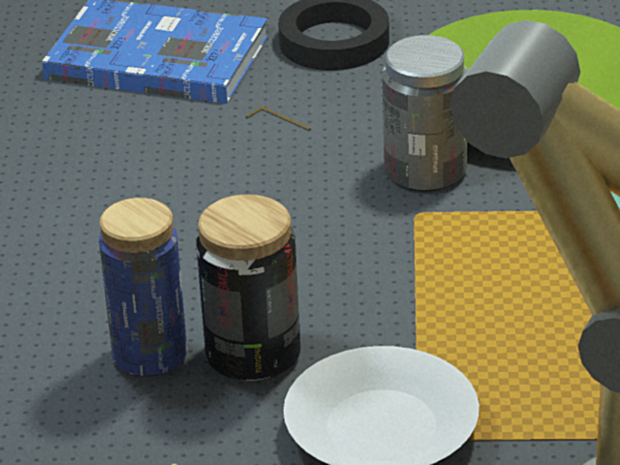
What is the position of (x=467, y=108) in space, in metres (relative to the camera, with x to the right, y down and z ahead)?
(0.102, -0.080, 1.382)

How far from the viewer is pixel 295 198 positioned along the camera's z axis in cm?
192.5

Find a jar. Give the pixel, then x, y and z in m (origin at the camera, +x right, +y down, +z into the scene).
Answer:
[248, 288], at (-0.048, 0.043, 1.656)

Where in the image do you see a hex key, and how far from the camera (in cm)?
(279,115), 203.4 cm

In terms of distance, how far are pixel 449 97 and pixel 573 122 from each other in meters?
0.480

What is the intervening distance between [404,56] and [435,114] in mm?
58

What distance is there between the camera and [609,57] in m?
2.082

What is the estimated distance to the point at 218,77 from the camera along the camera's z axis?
6.752ft

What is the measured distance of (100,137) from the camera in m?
2.019

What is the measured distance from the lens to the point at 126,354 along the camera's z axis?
5.617ft

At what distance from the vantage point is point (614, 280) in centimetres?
142.5

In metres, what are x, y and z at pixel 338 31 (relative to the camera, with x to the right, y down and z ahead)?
(0.029, -0.203, 2.162)

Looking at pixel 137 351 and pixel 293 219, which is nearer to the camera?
pixel 137 351

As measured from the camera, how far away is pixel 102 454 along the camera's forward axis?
65.07 inches

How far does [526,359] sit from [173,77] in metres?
0.519

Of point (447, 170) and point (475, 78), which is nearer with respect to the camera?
point (475, 78)

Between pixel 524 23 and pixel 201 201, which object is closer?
pixel 524 23

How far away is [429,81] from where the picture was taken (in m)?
1.855

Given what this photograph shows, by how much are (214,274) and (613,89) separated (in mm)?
557
